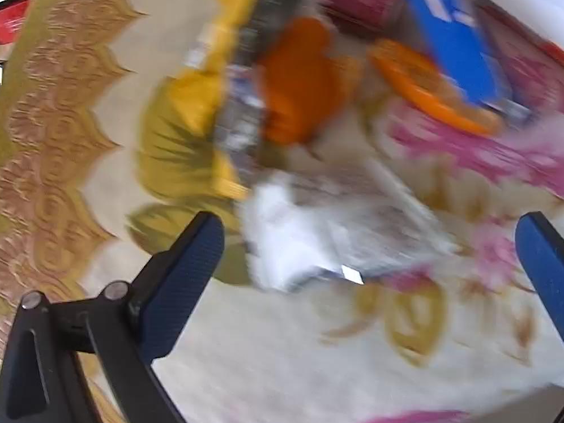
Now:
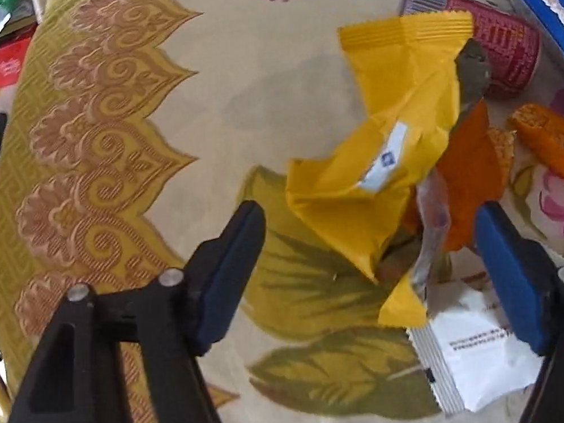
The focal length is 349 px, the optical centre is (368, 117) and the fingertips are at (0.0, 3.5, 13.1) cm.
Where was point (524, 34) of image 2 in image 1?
out of view
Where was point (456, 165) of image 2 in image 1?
[279, 72]
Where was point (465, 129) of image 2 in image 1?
[290, 46]
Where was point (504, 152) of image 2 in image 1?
[343, 74]
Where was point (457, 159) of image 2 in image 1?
[282, 68]
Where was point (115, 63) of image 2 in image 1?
[93, 8]
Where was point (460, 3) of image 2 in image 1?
out of view
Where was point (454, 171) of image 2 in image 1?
[278, 77]
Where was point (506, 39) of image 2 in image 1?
out of view
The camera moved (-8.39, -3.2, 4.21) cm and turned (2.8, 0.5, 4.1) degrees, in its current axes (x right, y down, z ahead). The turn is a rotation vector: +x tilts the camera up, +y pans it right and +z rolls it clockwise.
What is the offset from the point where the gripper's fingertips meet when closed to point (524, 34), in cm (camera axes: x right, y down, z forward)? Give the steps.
In image 1: out of view, so can't triangulate
Depth by eye ≈ 17.6 cm
Right of the camera ≈ 8.6 cm
Down from the camera ≈ -4.6 cm
From the fingertips = (right, down, depth) − fingertips = (8.6, -4.6, 17.6) − (0.0, 3.5, 13.1) = (8.6, -8.1, 4.5) cm
Between the fingers? no
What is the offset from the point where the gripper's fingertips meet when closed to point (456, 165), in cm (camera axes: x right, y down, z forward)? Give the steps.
In image 1: (279, 72)
Lens distortion: small
With the camera's turn undone = (279, 72) rotated by (-2.8, -0.5, -4.1) degrees = (274, 96)
Parallax in x = 274 − 456 = -182 px
Pixels from centre = 274 − 368 = -94 px
Depth = (focal length × move right − pixels from centre × move ahead) / parallax = (349 × (-8.39) − (-94) × 4.21) / (-182) = (-2928.11 − (-395.74)) / (-182) = -2532.37 / (-182) = 13.9 cm
Right of the camera = (x − centre x) × depth / focal length = (456 − 368) × 13.9 / 349 = 3.5 cm
Down from the camera = (y − centre y) × depth / focal length = (165 − 117) × 13.9 / 349 = 1.9 cm
From the fingertips = (right, down, depth) − fingertips = (3.5, 1.9, 13.9) − (0.0, 3.5, 13.1) = (3.5, -1.6, 0.8) cm
Between the fingers? maybe
